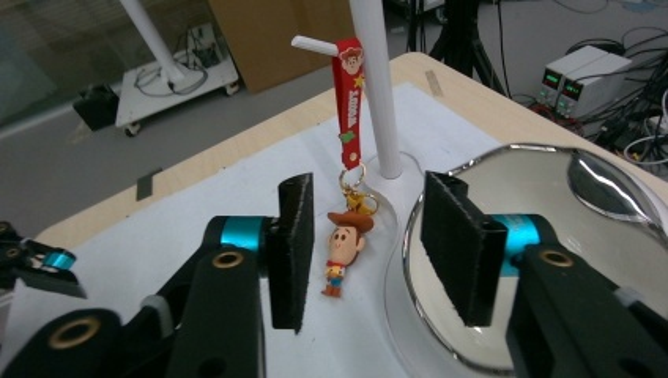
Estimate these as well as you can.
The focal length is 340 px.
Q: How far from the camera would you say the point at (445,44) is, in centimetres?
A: About 117.5 cm
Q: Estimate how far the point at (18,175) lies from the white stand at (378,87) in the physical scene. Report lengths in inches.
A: About 91.6 in
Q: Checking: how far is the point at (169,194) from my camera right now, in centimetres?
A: About 43.1 cm
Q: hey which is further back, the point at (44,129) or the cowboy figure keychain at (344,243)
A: The point at (44,129)
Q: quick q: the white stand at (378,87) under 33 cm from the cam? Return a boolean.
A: True
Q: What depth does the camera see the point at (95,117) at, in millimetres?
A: About 1908 mm
